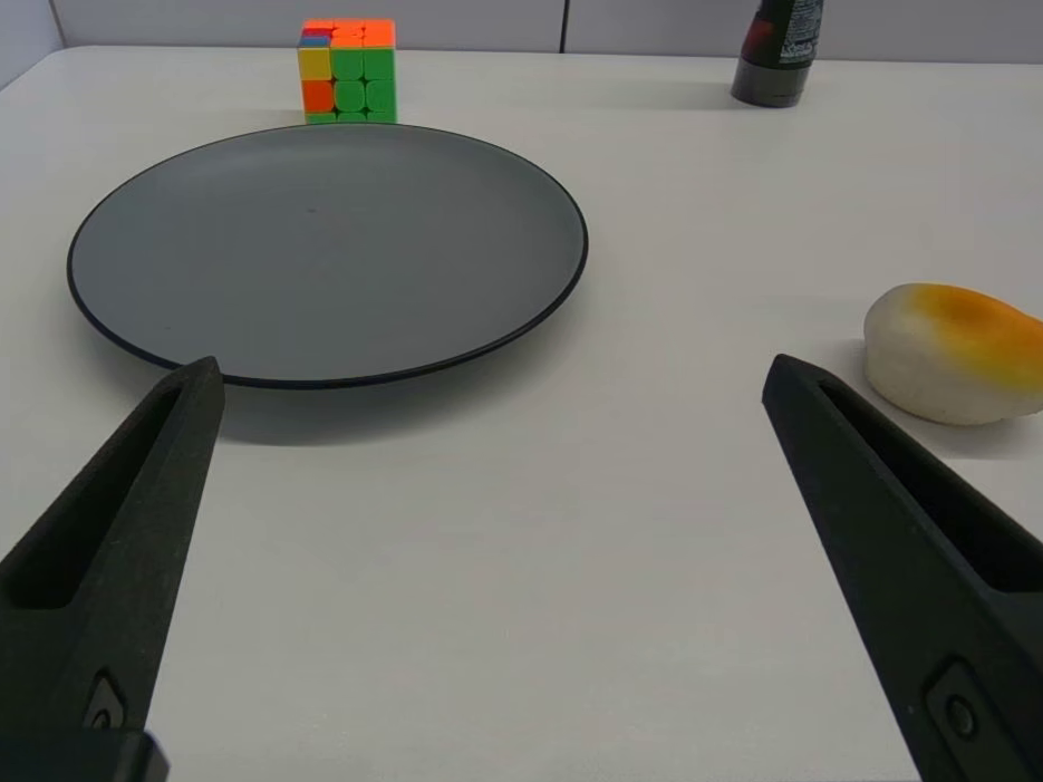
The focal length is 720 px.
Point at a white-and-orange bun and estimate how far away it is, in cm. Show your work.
Pixel: (965, 350)
Edges: (943, 424), (982, 293)
Size in pixels = sqrt((982 - 943)^2 + (424 - 293)^2) = 137 px
Physical size ≈ 4.9 cm
Distance from the camera = focal length * physical size / size in pixels = 720 * 4.9 / 137 = 25.8 cm
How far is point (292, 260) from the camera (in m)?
0.327
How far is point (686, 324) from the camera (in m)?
0.307
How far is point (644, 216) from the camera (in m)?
0.377
